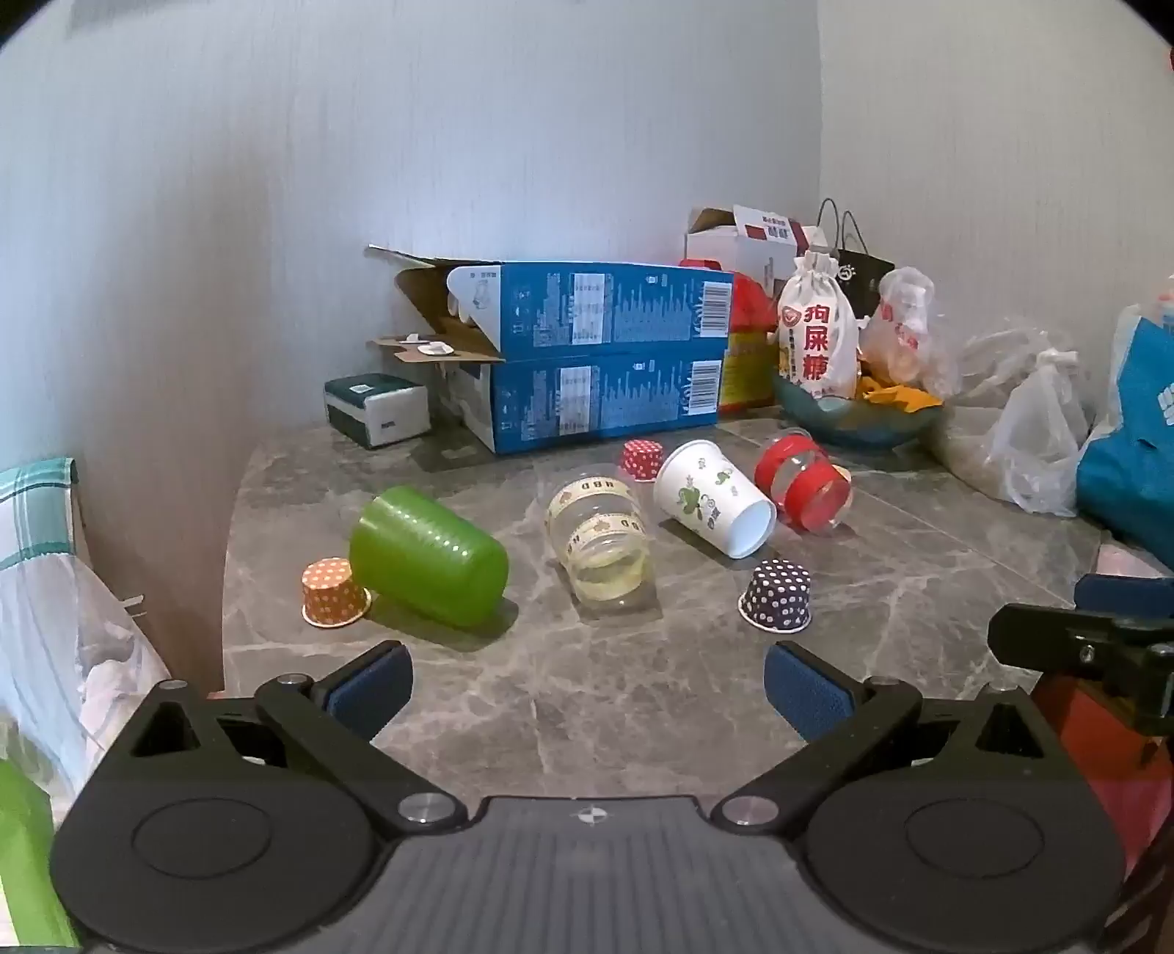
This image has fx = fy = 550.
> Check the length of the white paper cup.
About 3.9in
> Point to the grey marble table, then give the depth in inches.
(661, 698), 10.8in
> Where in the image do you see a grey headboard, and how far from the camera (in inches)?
I can't answer that: there isn't a grey headboard in the photo.
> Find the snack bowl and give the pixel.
(859, 419)
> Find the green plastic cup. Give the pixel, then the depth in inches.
(428, 555), 11.8in
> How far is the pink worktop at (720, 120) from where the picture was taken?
I can't see the pink worktop here.
